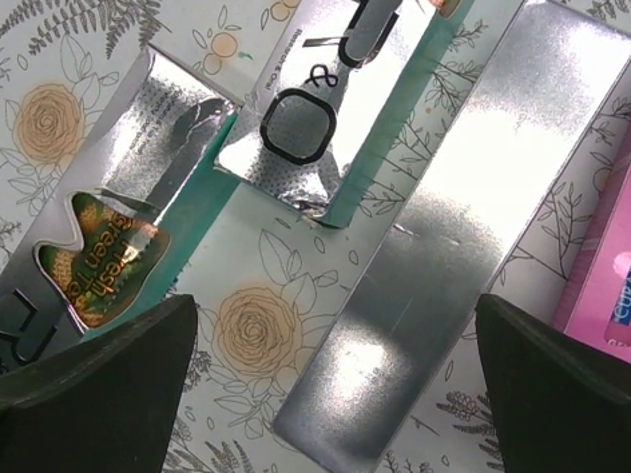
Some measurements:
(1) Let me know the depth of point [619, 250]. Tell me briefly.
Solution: Roughly 16.1 centimetres from the viewpoint.
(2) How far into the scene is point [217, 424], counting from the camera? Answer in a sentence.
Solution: It's about 23.3 centimetres away.
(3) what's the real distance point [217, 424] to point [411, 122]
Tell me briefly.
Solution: About 15.5 centimetres, straight-line.
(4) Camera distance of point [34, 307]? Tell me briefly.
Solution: 21.0 centimetres or so.
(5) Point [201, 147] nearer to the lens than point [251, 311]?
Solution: yes
